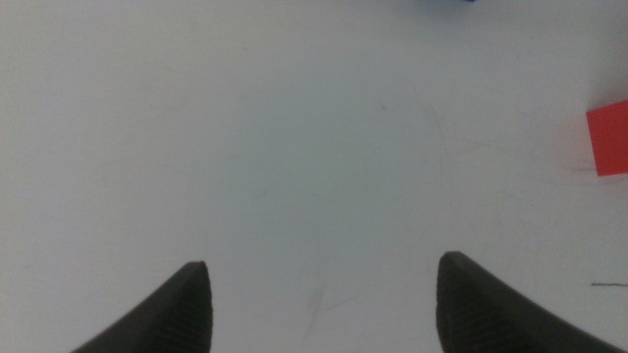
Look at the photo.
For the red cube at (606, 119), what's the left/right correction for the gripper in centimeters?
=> right: 21
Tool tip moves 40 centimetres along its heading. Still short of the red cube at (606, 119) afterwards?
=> No.
